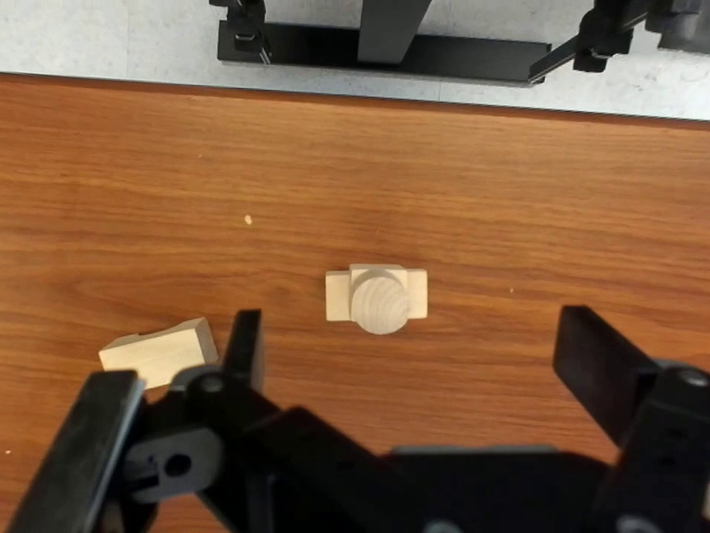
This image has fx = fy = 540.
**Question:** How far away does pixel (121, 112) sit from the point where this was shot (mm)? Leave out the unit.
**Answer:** 333

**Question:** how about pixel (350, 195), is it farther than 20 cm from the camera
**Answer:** yes

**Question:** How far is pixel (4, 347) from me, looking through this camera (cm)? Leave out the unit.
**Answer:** 35.9

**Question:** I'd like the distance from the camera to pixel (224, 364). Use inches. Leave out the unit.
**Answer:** 4.9

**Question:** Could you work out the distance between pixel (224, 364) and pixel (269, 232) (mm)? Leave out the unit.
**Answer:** 232

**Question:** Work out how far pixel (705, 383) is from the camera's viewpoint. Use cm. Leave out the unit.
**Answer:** 11.9

